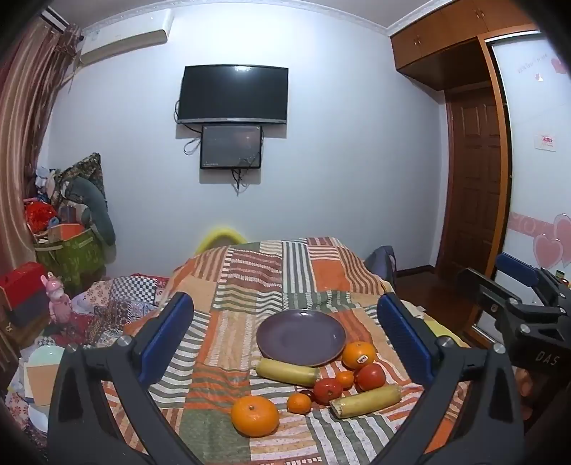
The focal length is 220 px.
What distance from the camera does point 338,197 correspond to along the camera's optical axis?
1.616 metres

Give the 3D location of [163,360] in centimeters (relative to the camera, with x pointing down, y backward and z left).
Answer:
(5.5, -7.2, 5.3)

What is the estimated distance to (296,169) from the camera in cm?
149.4

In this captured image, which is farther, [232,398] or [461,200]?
[461,200]

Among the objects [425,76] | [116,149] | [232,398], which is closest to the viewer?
[232,398]

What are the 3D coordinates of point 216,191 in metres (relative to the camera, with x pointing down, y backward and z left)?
(-0.271, -1.403, 0.463)

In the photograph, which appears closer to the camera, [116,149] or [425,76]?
[116,149]

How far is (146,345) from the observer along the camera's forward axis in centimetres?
6.5

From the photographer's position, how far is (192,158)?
131.0 centimetres

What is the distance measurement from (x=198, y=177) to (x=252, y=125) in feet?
1.596

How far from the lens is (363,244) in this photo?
1.772 meters

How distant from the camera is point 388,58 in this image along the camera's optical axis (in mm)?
1404

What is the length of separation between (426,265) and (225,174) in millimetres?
2207

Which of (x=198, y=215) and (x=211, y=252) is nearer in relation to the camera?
(x=211, y=252)

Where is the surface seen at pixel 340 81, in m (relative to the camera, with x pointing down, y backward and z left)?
(-1.175, -1.389, -0.426)

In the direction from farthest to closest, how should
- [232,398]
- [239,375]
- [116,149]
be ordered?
1. [116,149]
2. [239,375]
3. [232,398]

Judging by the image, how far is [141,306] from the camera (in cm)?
72.3

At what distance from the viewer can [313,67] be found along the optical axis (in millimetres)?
1318

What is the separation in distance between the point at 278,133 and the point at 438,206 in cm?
179.1

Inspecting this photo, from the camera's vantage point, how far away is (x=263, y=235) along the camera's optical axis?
1553 mm

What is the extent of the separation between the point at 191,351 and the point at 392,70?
2347mm

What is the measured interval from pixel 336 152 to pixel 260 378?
60.13 inches

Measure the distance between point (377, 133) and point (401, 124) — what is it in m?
0.319
